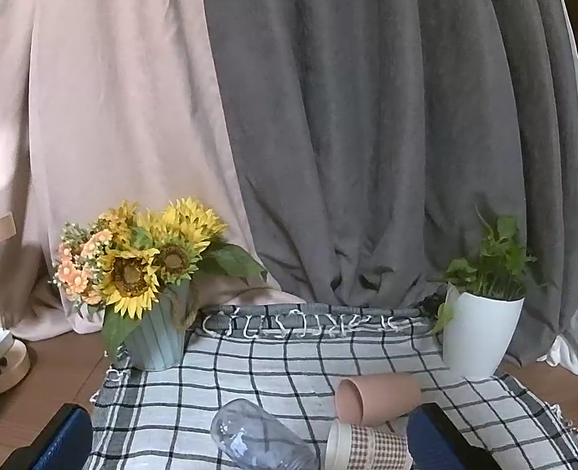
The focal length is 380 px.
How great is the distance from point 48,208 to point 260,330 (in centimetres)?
47.4

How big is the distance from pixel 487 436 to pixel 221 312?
526 mm

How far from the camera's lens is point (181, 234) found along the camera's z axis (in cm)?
56.5

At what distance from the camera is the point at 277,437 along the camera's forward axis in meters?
0.369

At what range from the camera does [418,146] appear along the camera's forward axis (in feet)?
2.025

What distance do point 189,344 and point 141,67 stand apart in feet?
1.708

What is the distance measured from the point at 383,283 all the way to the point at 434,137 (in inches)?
11.82

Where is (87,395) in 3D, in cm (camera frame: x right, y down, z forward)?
(-31.8, 24.6, 50.4)

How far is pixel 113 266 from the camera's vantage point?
0.469m

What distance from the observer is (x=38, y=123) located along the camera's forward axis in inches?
22.59

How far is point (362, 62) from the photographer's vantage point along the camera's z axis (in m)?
0.634

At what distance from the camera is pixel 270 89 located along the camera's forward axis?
612 millimetres

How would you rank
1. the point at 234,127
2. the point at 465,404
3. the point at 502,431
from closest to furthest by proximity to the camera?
the point at 502,431, the point at 465,404, the point at 234,127

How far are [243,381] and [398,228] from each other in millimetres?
372

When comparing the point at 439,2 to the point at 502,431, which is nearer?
the point at 502,431

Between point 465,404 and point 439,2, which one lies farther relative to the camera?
point 439,2

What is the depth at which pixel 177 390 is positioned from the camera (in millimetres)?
536

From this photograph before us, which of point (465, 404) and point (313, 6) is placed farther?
point (313, 6)

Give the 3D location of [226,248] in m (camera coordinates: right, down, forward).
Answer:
(-0.109, 0.022, 0.663)

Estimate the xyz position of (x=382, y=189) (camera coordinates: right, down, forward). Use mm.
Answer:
(166, -84, 666)

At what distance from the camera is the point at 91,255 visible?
1.503ft

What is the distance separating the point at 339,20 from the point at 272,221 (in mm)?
400

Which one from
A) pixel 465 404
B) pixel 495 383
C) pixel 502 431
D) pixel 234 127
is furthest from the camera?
pixel 234 127
